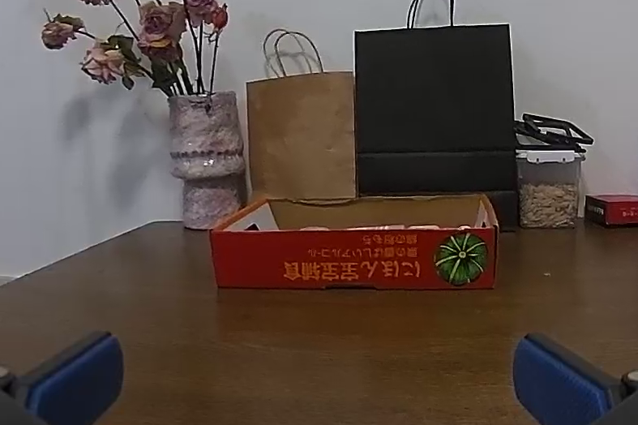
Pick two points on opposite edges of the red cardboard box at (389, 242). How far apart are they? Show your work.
True size ≈ 32.6 cm
Opposite edges: (211, 246), (496, 241)
Size in the image = √((496 − 211)² + (246 − 241)²) = 285 px
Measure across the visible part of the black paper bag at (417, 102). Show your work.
True size ≈ 25.3 cm
Opposite edges: (355, 105), (513, 98)
Size in the image = √((513 − 355)² + (105 − 98)²) = 158 px
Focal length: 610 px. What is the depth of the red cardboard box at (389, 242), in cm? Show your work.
Depth = focal length × true size ÷ size in the image = 610 × 32.6 ÷ 285 = 69.8 cm
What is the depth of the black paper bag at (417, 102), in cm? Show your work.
Depth = focal length × true size ÷ size in the image = 610 × 25.3 ÷ 158 = 97.7 cm
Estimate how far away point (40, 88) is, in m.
1.243
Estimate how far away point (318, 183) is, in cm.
102.9
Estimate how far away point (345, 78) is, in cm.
101.4
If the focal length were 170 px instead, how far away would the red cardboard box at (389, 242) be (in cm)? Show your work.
Depth = focal length × true size ÷ size in the image = 170 × 32.6 ÷ 285 = 19.4 cm
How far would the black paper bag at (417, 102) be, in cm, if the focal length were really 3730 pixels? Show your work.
Depth = focal length × true size ÷ size in the image = 3730 × 25.3 ÷ 158 = 597.3 cm
